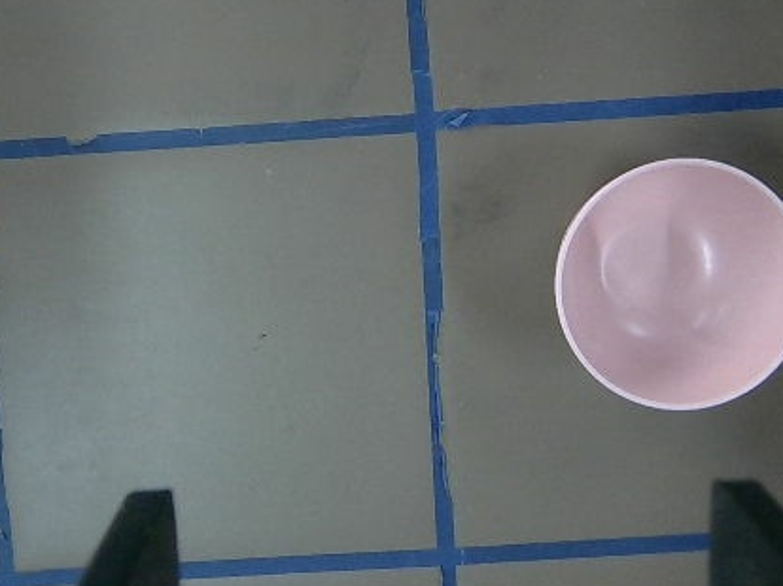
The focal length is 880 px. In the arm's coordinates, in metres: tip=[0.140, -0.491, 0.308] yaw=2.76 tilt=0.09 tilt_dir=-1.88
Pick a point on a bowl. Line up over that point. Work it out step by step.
Bowl: at (683, 282)
Where the gripper would land: (405, 290)
Error right in the picture: about 0.146 m
Error up in the picture: about 0.002 m
Picture right, in the arm's axes = (cos(yaw), sin(yaw)) = (cos(2.76), sin(2.76)) = (-0.928, 0.372)
Picture up, in the arm's axes = (-sin(yaw), cos(yaw)) = (-0.372, -0.928)
Move = error right * picture right + error up * picture up = 0.146 * (-0.928, 0.372) + 0.002 * (-0.372, -0.928) = (-0.136, 0.052) m
New position = tip + move = (0.140, -0.491) + (-0.136, 0.052) = (0.004, -0.439) m
Length of the move = sqrt((-0.136)^2 + 0.052^2) = 0.146 m
Already lined up (within 0.02 m)? 0.146 >= 0.02, so no
